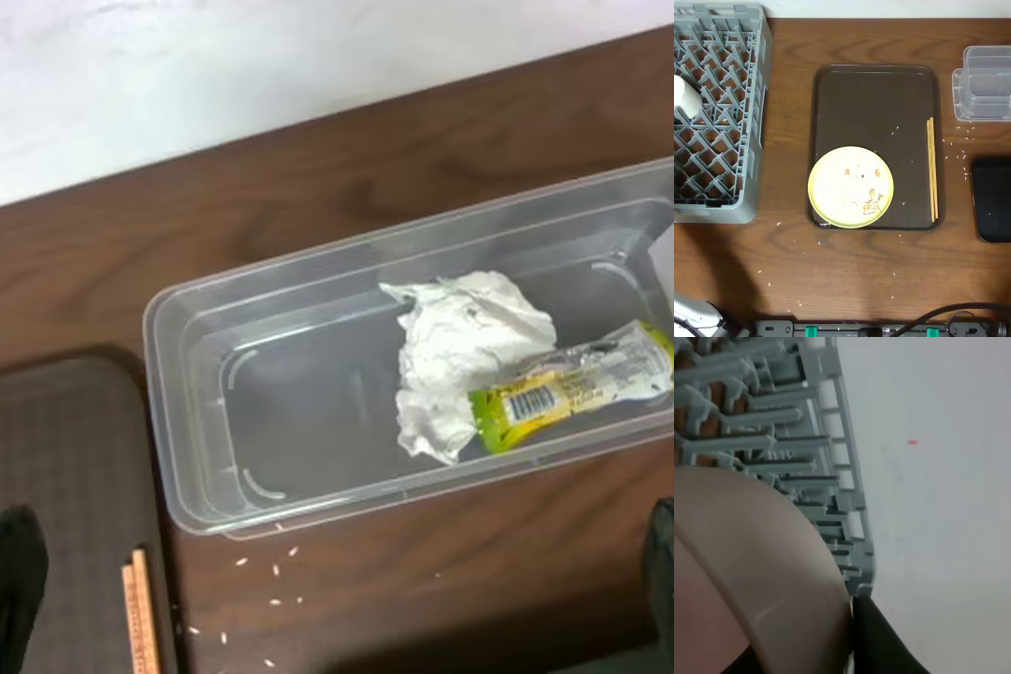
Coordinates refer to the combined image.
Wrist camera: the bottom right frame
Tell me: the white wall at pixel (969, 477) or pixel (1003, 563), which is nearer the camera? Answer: The white wall at pixel (969, 477)
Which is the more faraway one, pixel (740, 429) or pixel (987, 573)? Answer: Pixel (987, 573)
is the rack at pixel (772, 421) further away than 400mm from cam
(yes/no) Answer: No
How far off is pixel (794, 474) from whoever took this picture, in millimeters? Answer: 419mm
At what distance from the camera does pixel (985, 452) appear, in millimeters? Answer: 408mm
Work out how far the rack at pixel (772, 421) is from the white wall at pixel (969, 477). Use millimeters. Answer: 290mm
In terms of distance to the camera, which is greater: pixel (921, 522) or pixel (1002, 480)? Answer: Pixel (921, 522)
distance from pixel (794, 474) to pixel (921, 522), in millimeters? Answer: 222mm
